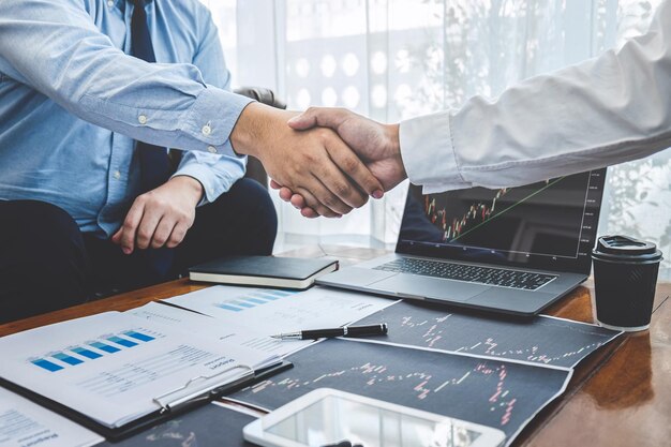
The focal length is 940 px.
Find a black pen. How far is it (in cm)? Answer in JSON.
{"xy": [336, 332], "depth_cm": 87.1}
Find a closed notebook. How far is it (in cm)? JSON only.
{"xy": [263, 271], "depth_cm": 106.8}
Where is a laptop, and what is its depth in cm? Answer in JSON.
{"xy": [488, 246], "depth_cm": 114.4}
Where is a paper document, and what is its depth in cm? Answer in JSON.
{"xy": [281, 307], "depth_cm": 97.3}
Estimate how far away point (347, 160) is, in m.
1.068
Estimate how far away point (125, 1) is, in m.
1.287
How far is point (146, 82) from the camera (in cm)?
106.1
